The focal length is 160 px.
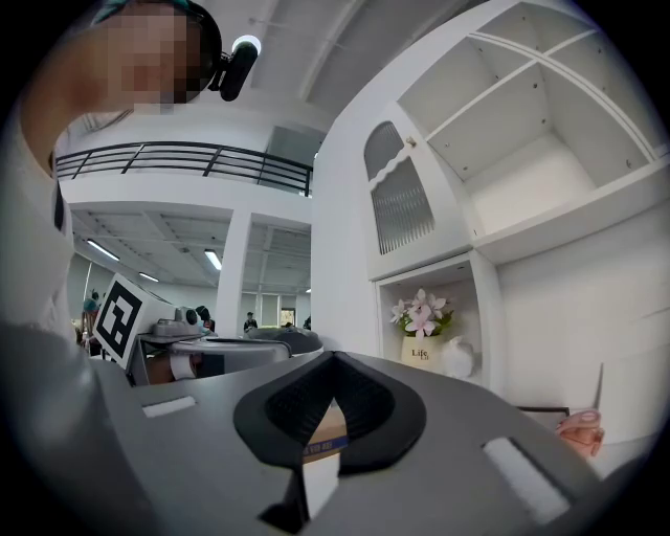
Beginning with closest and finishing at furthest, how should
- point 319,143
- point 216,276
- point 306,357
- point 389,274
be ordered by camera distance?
point 306,357
point 389,274
point 319,143
point 216,276

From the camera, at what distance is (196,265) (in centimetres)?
333.2

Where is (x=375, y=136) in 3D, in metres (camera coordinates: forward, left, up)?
(0.512, -0.157, 0.530)

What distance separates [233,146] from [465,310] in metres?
3.577

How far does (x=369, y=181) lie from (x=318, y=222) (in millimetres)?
1257

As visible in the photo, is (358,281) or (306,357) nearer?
(306,357)

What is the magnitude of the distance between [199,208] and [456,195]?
235.0 cm

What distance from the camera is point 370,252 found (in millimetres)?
492

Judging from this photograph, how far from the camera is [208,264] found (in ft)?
11.387

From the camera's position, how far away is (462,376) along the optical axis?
0.796 ft

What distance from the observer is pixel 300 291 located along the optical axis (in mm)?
4574

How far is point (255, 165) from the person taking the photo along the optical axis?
6.970ft

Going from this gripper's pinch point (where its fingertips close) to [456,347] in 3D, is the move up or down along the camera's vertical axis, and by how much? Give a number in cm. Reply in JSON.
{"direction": "down", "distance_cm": 10.4}

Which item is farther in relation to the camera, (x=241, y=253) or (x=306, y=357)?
(x=241, y=253)

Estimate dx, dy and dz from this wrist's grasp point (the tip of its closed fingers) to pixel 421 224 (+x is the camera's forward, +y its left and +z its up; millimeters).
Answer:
(228, -205, 157)

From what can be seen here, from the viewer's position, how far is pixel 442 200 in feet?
0.933

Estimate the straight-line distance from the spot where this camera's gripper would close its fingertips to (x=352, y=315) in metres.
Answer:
0.884

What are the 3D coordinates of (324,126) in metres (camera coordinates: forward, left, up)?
(2.671, 0.249, 3.038)

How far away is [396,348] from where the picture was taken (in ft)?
1.394

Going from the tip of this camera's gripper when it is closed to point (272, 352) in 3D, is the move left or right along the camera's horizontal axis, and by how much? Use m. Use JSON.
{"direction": "left", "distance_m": 0.049}

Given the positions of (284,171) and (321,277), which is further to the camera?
(284,171)

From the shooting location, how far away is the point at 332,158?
1594 millimetres

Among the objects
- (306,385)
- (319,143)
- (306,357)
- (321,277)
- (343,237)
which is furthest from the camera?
(319,143)

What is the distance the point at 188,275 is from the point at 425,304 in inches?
233.37

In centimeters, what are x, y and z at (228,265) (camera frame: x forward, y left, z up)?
(142.6, 108.3, 4.2)

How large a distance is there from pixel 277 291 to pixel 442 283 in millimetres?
4489

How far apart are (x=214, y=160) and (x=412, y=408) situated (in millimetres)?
3026
